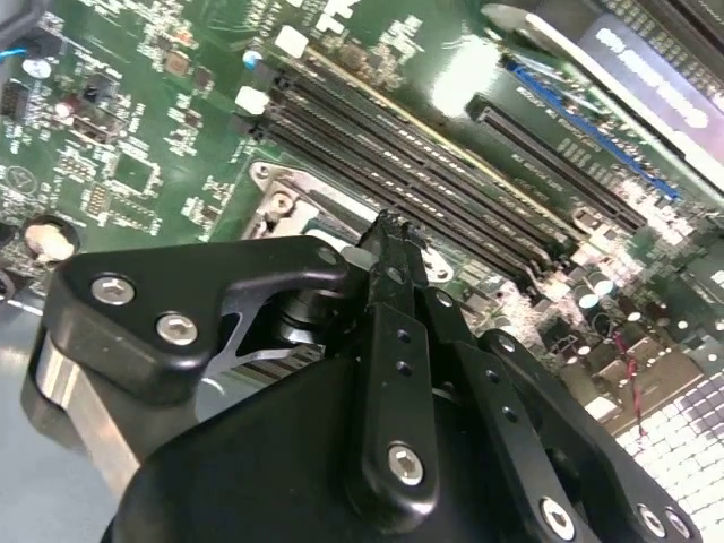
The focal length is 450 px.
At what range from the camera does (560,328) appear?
8.94 inches

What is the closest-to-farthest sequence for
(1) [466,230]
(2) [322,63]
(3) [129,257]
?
(3) [129,257] → (2) [322,63] → (1) [466,230]

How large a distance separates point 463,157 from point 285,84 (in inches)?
2.91

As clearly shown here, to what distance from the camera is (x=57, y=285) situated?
0.07 metres

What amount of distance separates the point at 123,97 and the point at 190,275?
0.12m

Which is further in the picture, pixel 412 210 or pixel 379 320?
pixel 412 210

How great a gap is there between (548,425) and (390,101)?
123 millimetres

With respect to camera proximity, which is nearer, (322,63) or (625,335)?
(322,63)

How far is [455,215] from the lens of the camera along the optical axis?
193 mm

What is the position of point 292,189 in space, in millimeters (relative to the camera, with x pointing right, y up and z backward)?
(-27, 33, -183)

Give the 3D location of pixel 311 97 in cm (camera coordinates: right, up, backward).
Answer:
(-1.8, 6.3, -16.5)

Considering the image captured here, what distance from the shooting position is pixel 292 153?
0.594 feet

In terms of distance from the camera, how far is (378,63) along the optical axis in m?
0.16

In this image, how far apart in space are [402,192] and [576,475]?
0.13 meters

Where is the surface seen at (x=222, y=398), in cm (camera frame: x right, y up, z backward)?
(-7.4, -6.9, -24.0)

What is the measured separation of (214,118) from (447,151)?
3.61 inches

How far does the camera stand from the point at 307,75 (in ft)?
0.52

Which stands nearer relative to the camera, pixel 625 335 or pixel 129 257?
pixel 129 257

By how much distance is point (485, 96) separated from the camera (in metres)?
0.17

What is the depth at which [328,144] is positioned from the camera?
0.18 meters

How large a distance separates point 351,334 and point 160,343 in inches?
1.84

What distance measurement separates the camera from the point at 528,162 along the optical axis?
0.18 meters

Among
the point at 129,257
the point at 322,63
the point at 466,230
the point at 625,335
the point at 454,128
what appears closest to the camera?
the point at 129,257
